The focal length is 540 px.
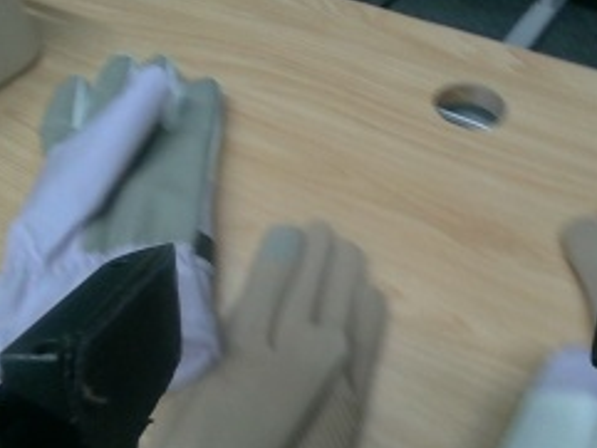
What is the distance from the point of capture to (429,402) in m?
0.24

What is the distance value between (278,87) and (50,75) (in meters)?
0.17

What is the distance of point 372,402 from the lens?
0.788 feet

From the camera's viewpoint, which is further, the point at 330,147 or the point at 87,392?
the point at 330,147

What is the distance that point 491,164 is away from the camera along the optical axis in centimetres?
33.3

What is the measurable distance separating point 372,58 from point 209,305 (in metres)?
0.25

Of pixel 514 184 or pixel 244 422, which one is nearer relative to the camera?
pixel 244 422

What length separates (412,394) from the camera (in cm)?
24.1

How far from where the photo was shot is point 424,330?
26.2 centimetres

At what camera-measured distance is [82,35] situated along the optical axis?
0.45 metres

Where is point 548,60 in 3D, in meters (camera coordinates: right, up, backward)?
(0.190, 0.124, -0.401)

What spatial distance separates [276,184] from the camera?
0.33m

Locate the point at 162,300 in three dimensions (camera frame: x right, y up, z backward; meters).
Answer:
(-0.021, -0.012, -0.085)

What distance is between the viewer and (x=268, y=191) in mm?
328

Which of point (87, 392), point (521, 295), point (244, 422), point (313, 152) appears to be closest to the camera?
point (87, 392)

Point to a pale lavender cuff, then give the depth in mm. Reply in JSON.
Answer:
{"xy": [575, 374], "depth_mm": 203}

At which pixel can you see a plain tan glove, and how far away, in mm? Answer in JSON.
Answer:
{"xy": [293, 374], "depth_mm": 233}

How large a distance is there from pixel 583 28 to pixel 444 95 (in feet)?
4.65
